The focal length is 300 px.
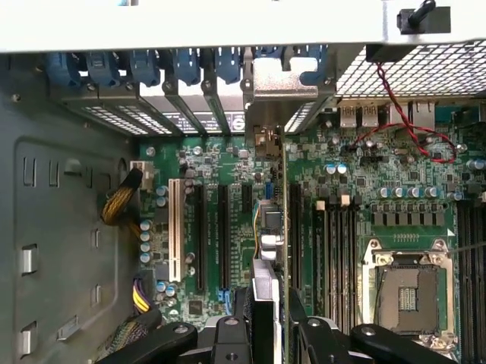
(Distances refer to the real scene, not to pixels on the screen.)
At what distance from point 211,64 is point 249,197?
0.13m

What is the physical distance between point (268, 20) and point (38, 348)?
0.19 m

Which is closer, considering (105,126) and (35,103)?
(35,103)

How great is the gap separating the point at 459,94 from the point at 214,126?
0.18m

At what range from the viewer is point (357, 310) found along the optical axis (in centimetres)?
25.4

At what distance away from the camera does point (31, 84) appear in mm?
145

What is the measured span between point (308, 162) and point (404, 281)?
0.430 feet

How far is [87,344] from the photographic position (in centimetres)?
19.3

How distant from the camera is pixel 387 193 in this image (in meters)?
0.25

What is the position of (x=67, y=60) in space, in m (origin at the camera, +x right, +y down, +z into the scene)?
(-0.084, -0.060, 0.141)

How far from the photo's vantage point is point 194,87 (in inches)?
6.17

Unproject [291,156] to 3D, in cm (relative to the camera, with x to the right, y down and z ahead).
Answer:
(4.3, -2.5, 26.2)

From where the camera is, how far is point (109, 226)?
22.5 cm

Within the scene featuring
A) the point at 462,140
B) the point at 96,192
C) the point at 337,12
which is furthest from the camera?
the point at 462,140

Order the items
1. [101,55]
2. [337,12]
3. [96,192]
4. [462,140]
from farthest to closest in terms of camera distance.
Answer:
1. [462,140]
2. [96,192]
3. [101,55]
4. [337,12]

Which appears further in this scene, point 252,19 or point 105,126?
point 105,126

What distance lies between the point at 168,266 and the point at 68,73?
0.556ft

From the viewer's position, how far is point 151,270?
0.26 meters

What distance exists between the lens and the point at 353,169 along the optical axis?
0.26m

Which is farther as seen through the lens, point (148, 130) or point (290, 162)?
point (290, 162)

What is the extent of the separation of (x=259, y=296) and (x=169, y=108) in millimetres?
122

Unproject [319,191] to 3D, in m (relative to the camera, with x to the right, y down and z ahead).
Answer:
(0.067, 0.005, 0.258)

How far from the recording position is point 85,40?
11.3 centimetres
